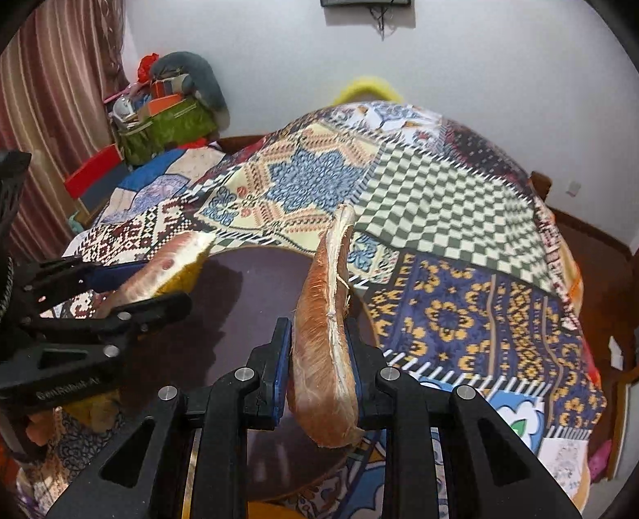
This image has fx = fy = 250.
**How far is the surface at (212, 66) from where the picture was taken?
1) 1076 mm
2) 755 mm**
1

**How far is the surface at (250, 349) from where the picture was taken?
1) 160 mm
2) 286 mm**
1

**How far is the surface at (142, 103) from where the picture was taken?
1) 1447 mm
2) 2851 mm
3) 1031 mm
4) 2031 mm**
3

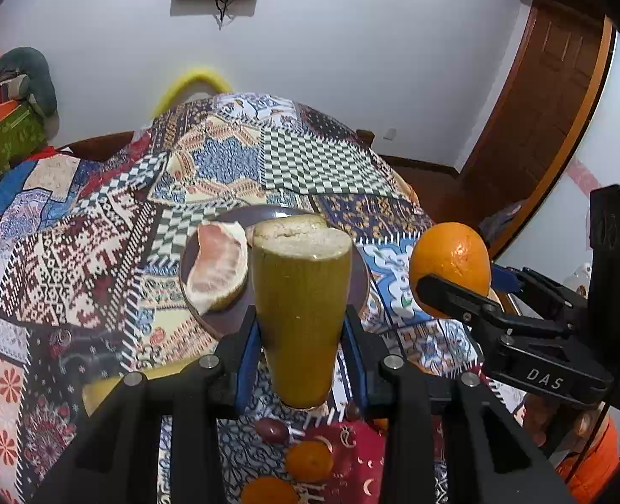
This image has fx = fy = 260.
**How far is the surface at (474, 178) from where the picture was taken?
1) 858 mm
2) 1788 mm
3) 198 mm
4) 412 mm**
2

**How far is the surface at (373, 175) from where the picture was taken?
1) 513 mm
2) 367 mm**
1

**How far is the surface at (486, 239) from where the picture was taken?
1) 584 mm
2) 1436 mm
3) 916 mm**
2

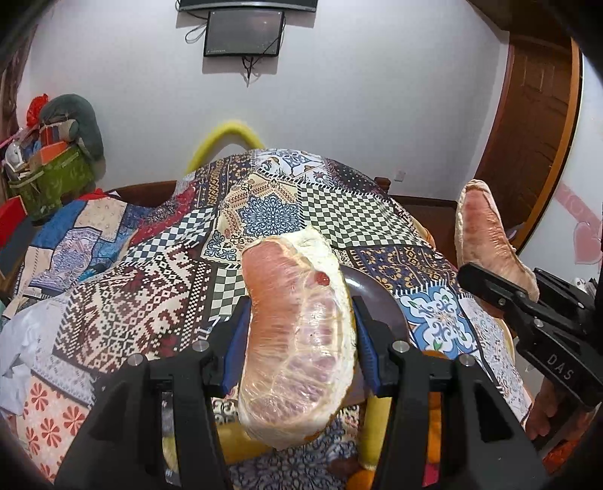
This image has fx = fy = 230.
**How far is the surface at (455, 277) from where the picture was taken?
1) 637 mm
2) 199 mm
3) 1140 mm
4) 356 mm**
4

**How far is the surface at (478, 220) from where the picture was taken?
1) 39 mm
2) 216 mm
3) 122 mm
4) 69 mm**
3

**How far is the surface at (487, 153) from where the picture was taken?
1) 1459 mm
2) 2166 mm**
1

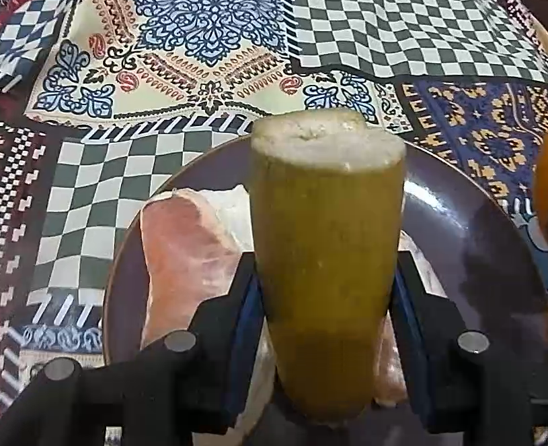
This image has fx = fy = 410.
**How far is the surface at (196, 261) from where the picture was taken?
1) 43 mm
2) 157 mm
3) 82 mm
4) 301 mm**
2

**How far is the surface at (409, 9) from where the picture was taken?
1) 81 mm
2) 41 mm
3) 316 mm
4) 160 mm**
3

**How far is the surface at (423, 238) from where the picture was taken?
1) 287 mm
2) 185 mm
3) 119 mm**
2

